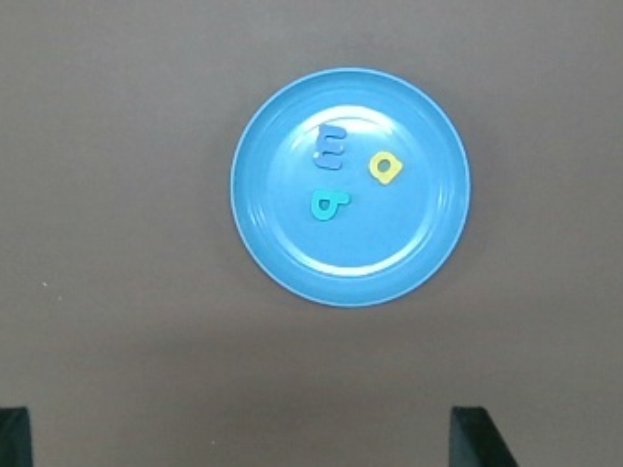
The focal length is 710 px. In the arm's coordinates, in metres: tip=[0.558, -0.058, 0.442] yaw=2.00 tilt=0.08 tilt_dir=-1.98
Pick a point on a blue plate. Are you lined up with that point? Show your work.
Blue plate: pixel (349, 178)
Spot straight below the gripper: (305, 212)
Offset right in the picture ≈ 0.038 m
Offset up in the picture ≈ 0.028 m
Picture right, in the arm's axes = (cos(yaw), sin(yaw)) = (cos(2.00), sin(2.00)) = (-0.416, 0.909)
Picture up, in the arm's axes = (-sin(yaw), cos(yaw)) = (-0.909, -0.416)
Move = offset right * picture right + offset up * picture up = 0.038 * (-0.416, 0.909) + 0.028 * (-0.909, -0.416) = (-0.041, 0.023) m
Goal = tip + move = (0.558, -0.058) + (-0.041, 0.023) = (0.517, -0.035) m
Distance to move = sqrt((-0.041)^2 + 0.023^2) = 0.047 m
Lined up (within 0.02 m)? 0.047 >= 0.02, so no
